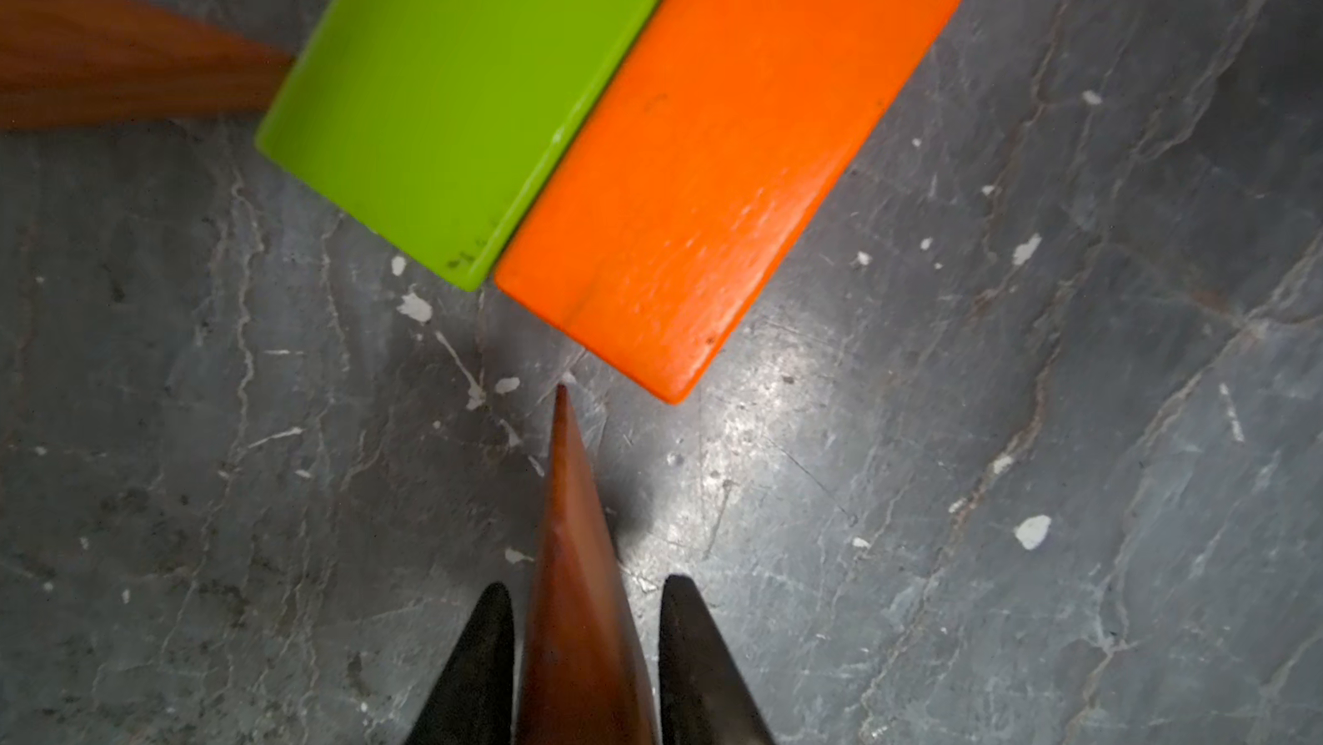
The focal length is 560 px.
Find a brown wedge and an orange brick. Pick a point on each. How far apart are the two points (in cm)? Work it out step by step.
Brown wedge: pixel (581, 691), depth ≈ 6.9 cm
Orange brick: pixel (727, 155), depth ≈ 6.6 cm
Difference across the image ≈ 6.4 cm
Depth difference = 6.9 - 6.6 = 0.3 cm
Distance = √(difference across the image² + depth difference²) = √(6.4² + 0.3²) = 6.4 cm
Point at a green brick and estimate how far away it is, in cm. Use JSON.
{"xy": [492, 51], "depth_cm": 6.2}
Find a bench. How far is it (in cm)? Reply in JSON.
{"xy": [137, 432], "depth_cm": 9.6}
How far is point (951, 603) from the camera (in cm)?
11.6
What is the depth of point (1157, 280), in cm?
10.6
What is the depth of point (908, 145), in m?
0.097
